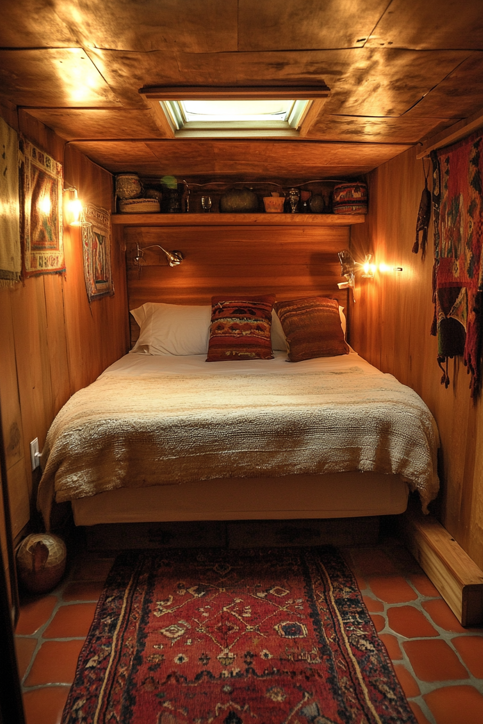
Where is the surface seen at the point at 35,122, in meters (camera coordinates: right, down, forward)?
(-0.92, -1.07, 2.21)

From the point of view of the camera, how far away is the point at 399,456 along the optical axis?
7.05 feet

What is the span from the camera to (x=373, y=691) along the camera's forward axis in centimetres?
154

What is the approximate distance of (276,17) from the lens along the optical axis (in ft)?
4.37

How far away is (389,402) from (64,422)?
146 cm

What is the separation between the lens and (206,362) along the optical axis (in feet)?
10.9

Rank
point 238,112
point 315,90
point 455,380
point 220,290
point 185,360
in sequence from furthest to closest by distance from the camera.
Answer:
point 220,290 > point 185,360 > point 238,112 > point 455,380 > point 315,90

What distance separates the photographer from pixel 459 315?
6.77 ft

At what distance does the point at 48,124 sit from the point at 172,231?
167cm

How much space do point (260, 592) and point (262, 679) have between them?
0.47 metres

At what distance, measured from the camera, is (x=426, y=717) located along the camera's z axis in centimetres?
145

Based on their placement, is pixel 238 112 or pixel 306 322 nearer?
pixel 238 112

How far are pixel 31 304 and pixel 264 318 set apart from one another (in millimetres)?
1761

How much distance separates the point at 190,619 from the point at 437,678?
874 millimetres

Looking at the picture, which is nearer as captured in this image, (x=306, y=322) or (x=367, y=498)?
(x=367, y=498)

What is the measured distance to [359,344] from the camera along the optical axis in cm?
382

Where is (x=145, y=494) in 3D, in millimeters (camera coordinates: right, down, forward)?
(-424, 584, 2205)

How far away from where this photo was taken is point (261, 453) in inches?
83.9

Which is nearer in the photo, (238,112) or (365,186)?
(238,112)

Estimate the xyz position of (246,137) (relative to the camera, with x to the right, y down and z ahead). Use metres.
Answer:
(0.03, -1.16, 2.54)

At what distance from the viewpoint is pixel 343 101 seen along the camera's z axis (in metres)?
2.02

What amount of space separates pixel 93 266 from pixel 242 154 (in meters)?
1.13

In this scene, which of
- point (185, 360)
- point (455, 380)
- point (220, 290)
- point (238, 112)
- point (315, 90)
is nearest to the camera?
point (315, 90)
